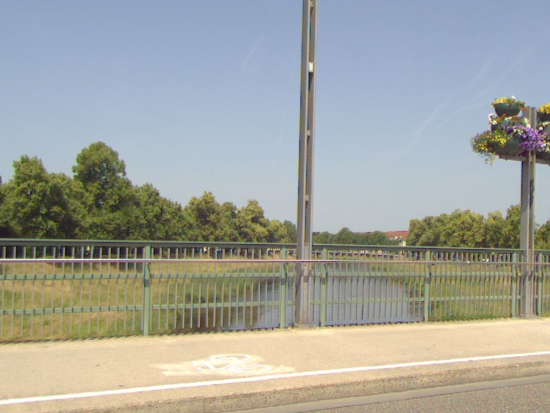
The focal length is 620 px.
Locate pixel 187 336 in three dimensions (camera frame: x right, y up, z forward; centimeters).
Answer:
(-121, -175, 865)

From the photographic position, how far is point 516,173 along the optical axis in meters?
12.0

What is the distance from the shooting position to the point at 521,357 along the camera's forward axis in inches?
292

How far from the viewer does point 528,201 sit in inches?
470

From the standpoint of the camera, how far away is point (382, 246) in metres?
10.4

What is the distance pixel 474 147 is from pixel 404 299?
343 centimetres

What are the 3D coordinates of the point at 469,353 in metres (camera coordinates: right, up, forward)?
(2.45, -1.77, 7.58)

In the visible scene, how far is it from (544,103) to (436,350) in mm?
6496

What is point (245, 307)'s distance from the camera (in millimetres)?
9313

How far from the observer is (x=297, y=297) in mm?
9679

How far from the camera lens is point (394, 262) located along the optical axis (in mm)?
10600

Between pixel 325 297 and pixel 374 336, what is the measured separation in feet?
4.47

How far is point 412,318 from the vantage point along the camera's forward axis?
10.7 m

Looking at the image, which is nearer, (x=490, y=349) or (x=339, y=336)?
(x=490, y=349)

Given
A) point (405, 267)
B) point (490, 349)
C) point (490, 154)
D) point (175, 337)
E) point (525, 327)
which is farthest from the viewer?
point (490, 154)

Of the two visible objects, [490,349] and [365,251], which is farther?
[365,251]

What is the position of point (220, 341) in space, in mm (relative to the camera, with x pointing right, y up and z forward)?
(-715, -1718, 8133)

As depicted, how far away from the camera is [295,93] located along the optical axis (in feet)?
32.5

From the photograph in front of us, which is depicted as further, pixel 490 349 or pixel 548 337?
pixel 548 337

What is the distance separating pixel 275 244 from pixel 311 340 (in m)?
1.82

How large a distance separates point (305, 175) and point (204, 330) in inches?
110

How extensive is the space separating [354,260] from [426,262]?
153 centimetres

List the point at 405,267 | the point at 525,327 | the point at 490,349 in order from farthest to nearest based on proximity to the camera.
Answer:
the point at 405,267, the point at 525,327, the point at 490,349
